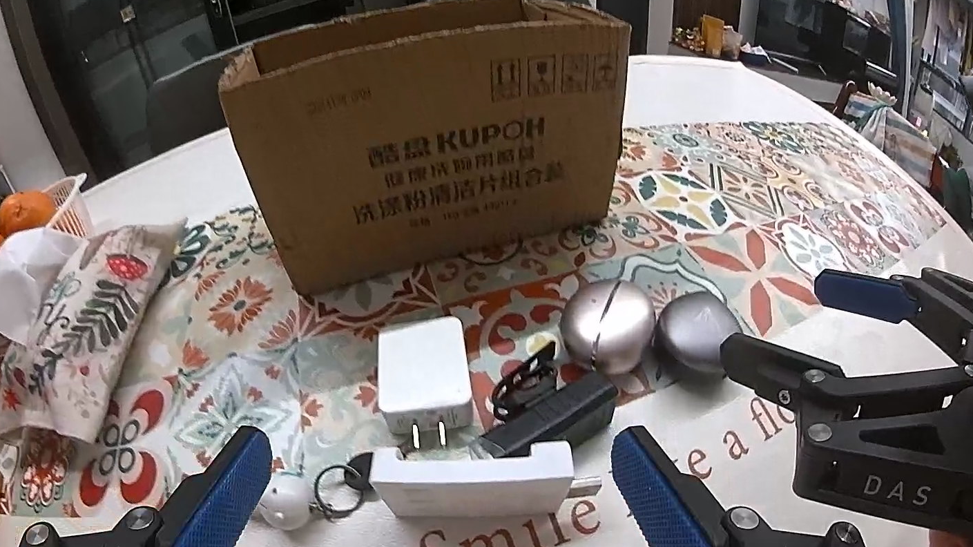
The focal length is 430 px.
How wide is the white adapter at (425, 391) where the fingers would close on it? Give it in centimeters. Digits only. 4.3
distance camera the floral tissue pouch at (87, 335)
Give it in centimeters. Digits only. 21.4
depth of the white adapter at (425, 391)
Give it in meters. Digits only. 0.193
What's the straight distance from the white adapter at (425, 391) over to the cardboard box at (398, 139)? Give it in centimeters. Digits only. 12.9
